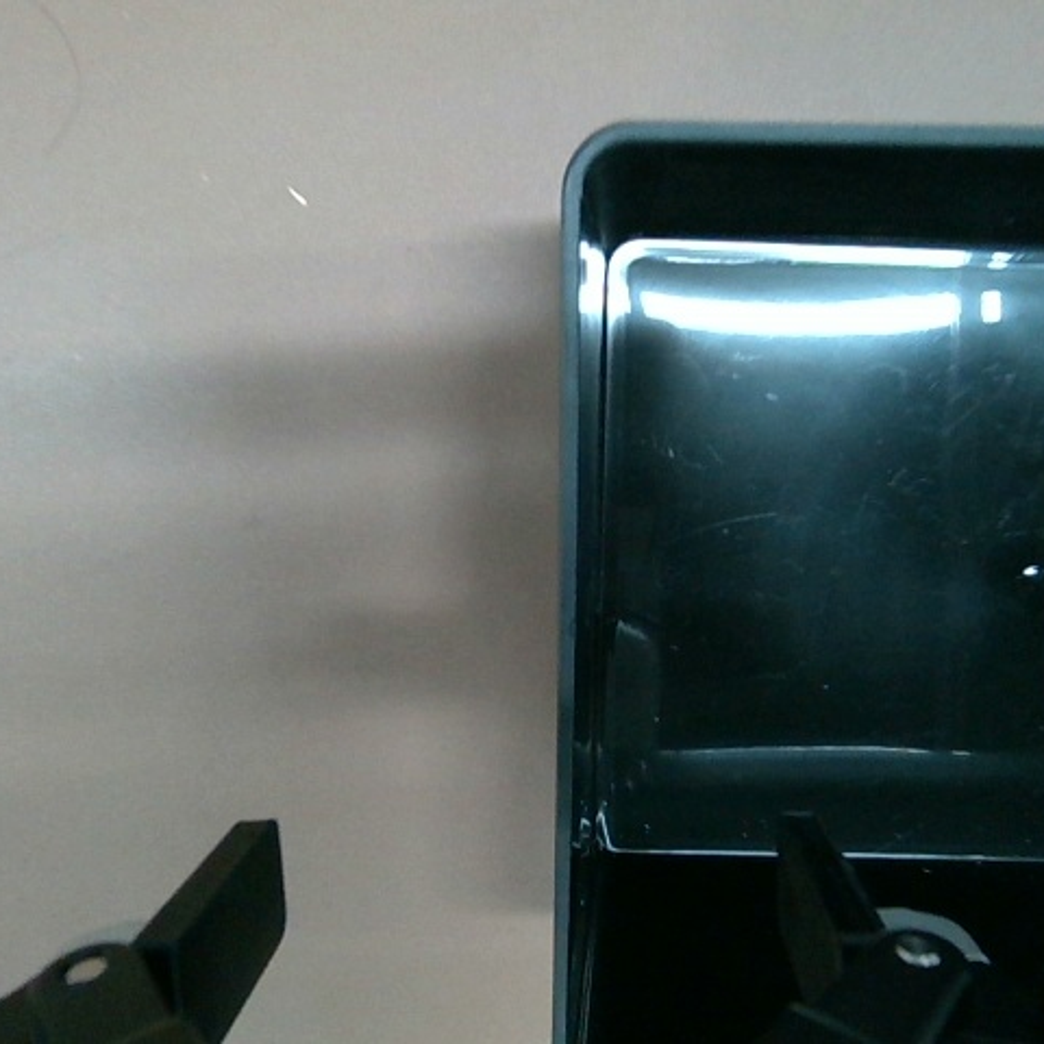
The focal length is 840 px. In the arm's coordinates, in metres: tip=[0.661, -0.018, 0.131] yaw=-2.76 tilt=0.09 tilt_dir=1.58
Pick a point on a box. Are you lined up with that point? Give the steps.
Box: at (921, 403)
Spot straight below the gripper: (541, 762)
Gap right in the picture ≈ 0.117 m
Gap up in the picture ≈ 0.075 m
Picture right, in the arm's axes = (cos(yaw), sin(yaw)) = (cos(-2.76), sin(-2.76)) = (-0.928, -0.372)
Picture up, in the arm's axes = (-sin(yaw), cos(yaw)) = (0.372, -0.928)
Move = gap right · picture right + gap up · picture up = 0.117 · (-0.928, -0.372) + 0.075 · (0.372, -0.928) = (-0.081, -0.113) m
Target = tip + move = (0.661, -0.018) + (-0.081, -0.113) = (0.580, -0.131) m
Distance to move = √((-0.081)² + (-0.113)²) = 0.139 m
Lined up (within 0.02 m)? 0.139 ≥ 0.02, so no
